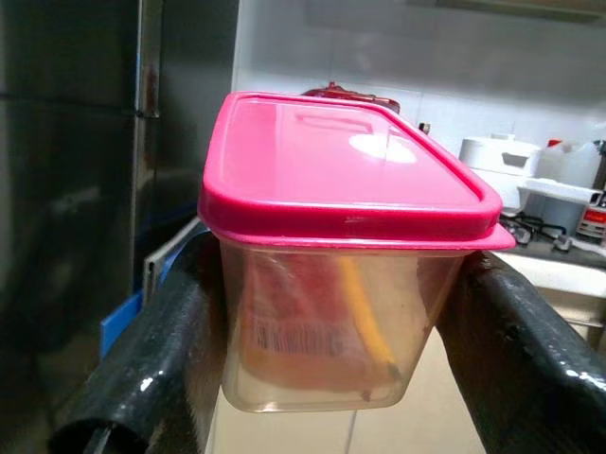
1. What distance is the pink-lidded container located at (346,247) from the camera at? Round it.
That's 7 cm.
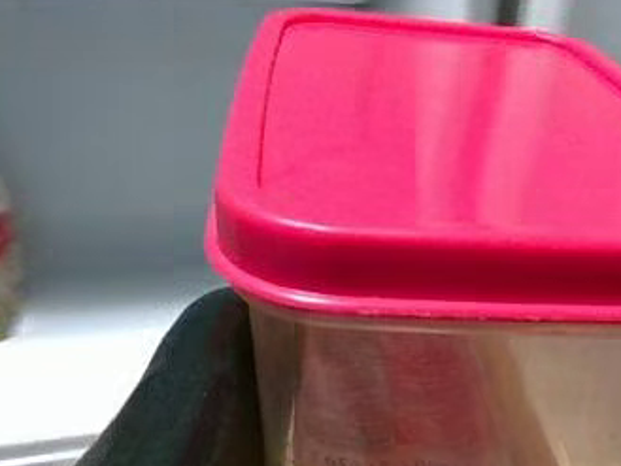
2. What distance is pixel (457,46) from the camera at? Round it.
That's 13 cm.
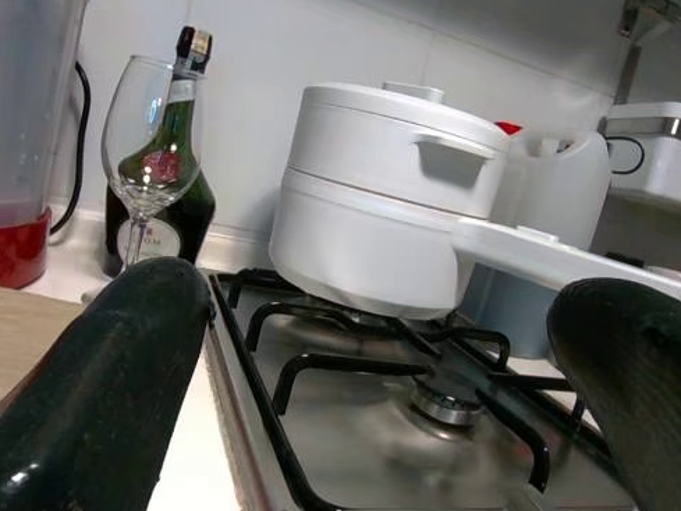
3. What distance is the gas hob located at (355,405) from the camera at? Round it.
That's 36 cm.
